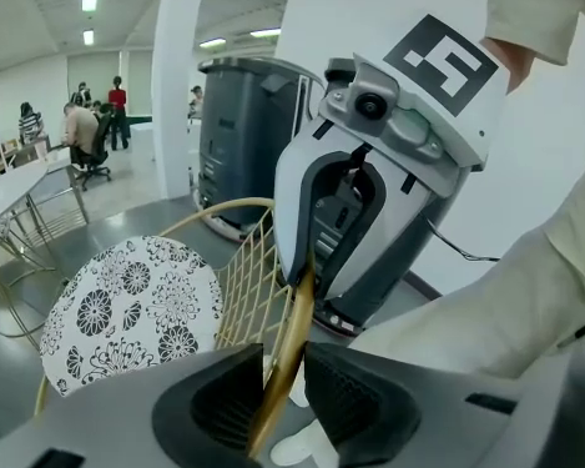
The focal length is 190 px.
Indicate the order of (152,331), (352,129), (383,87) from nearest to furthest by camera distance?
(383,87) < (352,129) < (152,331)

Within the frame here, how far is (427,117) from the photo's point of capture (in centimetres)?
8.9

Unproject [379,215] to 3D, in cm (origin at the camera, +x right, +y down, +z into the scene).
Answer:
(5.5, -1.2, 11.4)

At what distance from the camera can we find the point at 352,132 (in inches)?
4.48

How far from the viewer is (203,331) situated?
1.045ft

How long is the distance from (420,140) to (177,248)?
1.604ft

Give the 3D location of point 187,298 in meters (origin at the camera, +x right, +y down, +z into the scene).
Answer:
(-0.223, 0.137, 0.353)

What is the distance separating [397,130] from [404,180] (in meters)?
0.032

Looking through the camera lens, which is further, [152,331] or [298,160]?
[152,331]

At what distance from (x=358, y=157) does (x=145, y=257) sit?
49.4 centimetres

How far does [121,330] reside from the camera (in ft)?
0.872

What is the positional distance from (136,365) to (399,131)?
1.580 feet

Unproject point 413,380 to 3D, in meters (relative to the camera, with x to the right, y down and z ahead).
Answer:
(0.040, 0.046, 0.045)

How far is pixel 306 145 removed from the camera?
0.385 feet

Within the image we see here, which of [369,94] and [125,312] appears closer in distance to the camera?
[369,94]

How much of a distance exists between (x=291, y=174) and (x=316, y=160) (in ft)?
0.061

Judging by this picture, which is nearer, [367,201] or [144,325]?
[367,201]

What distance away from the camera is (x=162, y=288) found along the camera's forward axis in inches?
14.00

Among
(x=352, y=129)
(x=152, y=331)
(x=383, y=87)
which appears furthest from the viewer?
(x=152, y=331)

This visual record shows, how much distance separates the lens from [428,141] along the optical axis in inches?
3.82

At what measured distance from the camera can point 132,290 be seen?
33.0cm

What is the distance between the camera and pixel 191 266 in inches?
15.66

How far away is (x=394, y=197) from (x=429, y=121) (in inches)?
2.04
